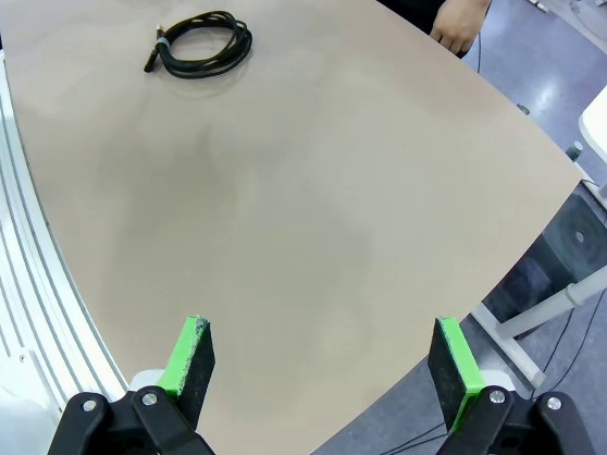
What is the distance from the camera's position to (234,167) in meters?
0.425

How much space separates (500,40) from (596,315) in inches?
66.28

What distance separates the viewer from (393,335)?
350 millimetres

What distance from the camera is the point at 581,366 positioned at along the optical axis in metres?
1.152

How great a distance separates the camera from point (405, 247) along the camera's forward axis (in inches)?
15.38

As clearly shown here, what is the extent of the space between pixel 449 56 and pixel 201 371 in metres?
0.582

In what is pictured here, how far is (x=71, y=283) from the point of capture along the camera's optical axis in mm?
496

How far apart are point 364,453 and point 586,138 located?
3.355 ft

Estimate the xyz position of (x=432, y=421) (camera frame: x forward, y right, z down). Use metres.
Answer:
(1.094, 0.405, 0.612)

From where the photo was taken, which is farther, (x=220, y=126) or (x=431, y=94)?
(x=431, y=94)

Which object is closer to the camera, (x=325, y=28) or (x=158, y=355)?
(x=158, y=355)

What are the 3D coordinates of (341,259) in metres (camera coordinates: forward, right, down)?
(0.382, 0.037, 0.031)

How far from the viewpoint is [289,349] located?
34.0cm

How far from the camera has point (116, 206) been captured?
0.397 metres

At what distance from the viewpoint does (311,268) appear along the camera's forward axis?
1.236 ft

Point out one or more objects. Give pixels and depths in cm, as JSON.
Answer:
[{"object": "coil", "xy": [200, 45], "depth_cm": 52.0}]

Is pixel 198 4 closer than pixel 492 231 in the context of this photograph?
No

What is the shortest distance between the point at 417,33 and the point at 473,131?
0.208 meters
